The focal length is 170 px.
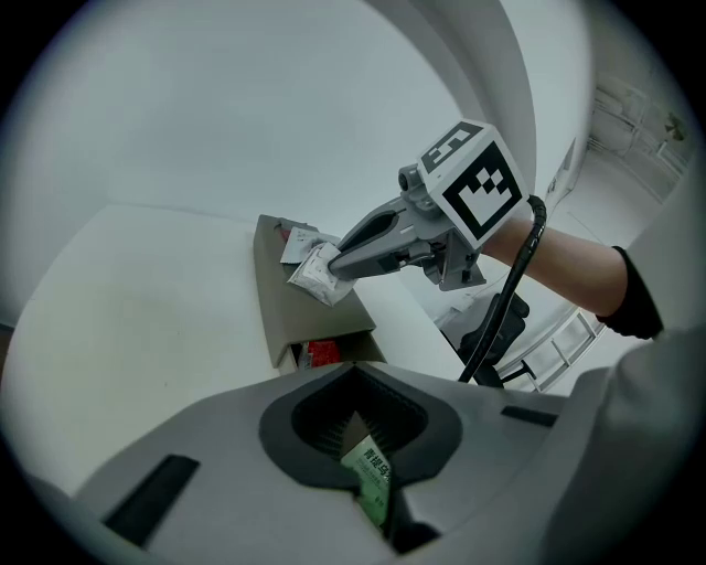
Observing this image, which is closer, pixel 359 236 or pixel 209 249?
pixel 359 236

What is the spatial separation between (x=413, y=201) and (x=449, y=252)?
5.6cm

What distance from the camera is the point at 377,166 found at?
1.240 ft

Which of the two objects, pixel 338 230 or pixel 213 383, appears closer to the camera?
pixel 213 383

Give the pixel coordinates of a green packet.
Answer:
(370, 478)

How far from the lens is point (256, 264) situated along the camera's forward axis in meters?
0.246

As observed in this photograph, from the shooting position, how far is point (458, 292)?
140.9 centimetres

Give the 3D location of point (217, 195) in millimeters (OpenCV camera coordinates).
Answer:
(-285, -183, 271)

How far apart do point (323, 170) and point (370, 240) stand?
293 millimetres

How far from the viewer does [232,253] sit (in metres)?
0.253

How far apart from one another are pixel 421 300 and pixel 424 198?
3.859 feet

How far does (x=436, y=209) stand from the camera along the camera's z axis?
11.7cm

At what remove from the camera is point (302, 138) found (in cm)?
26.9

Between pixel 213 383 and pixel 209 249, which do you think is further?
pixel 209 249

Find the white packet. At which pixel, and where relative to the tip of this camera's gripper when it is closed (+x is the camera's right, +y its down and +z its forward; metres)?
[316,278], offset (-0.049, -0.058, 0.073)

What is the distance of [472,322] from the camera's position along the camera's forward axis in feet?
5.046

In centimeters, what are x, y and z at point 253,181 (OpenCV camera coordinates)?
(-21.0, -21.3, 28.9)

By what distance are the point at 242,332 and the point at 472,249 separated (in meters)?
0.255

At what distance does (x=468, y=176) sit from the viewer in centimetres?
8.0
